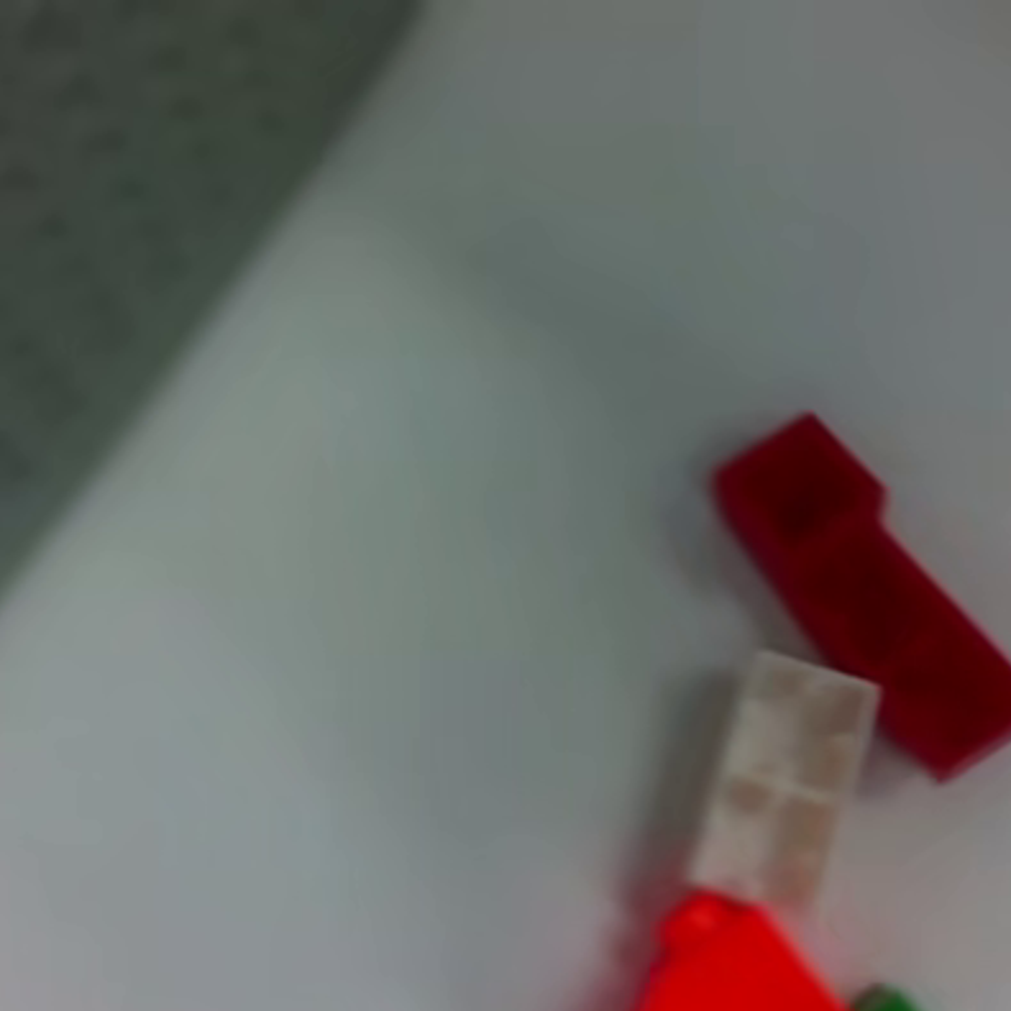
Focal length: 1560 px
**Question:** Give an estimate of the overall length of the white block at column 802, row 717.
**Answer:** 3.2 cm

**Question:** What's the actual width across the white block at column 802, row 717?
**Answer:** 1.6 cm

